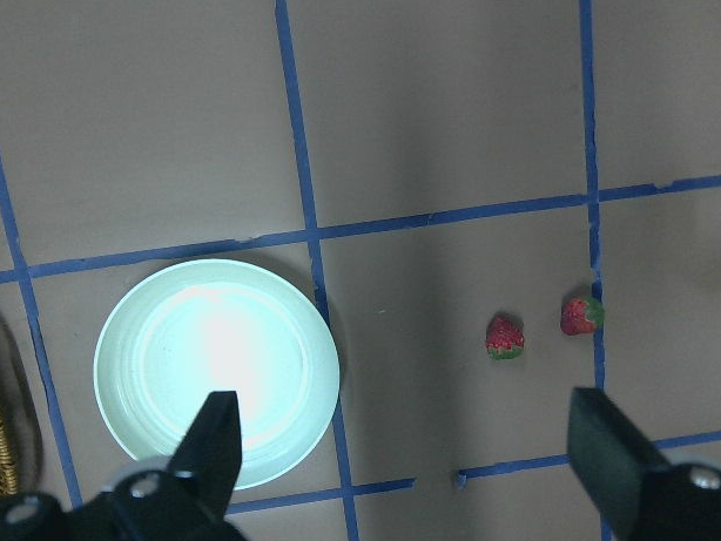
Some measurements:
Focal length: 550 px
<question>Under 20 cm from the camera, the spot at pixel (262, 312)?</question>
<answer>nope</answer>
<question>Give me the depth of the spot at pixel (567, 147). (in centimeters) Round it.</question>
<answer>46 cm</answer>
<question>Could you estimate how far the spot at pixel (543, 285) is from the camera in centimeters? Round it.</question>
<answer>48 cm</answer>
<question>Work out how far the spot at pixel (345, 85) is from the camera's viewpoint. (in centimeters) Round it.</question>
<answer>44 cm</answer>
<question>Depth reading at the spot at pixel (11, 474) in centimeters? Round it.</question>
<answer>44 cm</answer>
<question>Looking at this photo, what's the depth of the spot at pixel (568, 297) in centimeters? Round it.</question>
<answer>48 cm</answer>
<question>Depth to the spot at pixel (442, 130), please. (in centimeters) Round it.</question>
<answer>45 cm</answer>
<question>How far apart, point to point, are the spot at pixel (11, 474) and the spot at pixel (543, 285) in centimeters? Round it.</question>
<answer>47 cm</answer>
